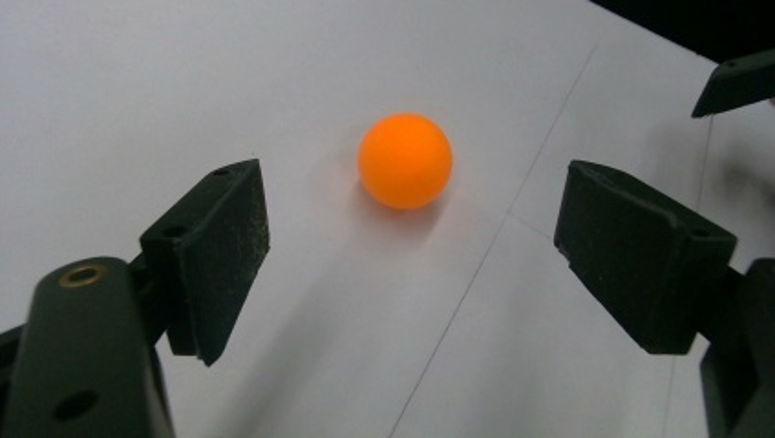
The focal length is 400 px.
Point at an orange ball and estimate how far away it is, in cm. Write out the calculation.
Location: (404, 156)
Opposite edges: (405, 114), (405, 208)
Apparent size = 208 - 114 = 94 px
Physical size ≈ 3.8 cm
Distance = focal length · physical size / apparent size = 400 · 3.8 / 94 = 16.2 cm
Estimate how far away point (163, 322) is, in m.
0.074
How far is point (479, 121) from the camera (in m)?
0.226
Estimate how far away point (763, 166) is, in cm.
26.0
